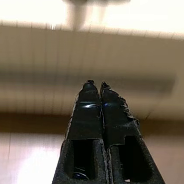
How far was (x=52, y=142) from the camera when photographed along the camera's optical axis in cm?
74.8

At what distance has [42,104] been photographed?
0.642m

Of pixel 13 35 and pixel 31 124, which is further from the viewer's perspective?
pixel 31 124

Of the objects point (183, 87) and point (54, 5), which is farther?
point (183, 87)

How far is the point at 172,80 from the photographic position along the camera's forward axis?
0.549 m

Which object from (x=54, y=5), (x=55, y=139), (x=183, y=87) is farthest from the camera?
(x=55, y=139)

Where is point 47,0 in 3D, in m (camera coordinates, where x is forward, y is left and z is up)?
(0.399, 0.064, 0.127)

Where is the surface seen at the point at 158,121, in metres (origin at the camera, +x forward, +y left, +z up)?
(0.829, -0.192, -0.087)

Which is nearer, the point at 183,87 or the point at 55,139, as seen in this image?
the point at 183,87

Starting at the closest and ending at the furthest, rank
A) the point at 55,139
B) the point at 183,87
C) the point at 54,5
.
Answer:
1. the point at 54,5
2. the point at 183,87
3. the point at 55,139

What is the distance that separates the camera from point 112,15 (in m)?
0.408

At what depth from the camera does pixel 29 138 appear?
2.439 ft

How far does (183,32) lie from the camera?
0.425m

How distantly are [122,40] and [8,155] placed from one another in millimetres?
453

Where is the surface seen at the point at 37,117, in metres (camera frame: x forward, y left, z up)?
(0.776, 0.154, -0.072)

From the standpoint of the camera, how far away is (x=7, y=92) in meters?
0.582

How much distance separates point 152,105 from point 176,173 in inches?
9.15

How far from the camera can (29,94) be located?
0.594 meters

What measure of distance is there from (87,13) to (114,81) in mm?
180

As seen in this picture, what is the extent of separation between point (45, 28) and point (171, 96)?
33.3 centimetres

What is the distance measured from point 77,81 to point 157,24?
0.197m

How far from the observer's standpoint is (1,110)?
0.767m

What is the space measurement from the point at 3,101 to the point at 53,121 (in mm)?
191
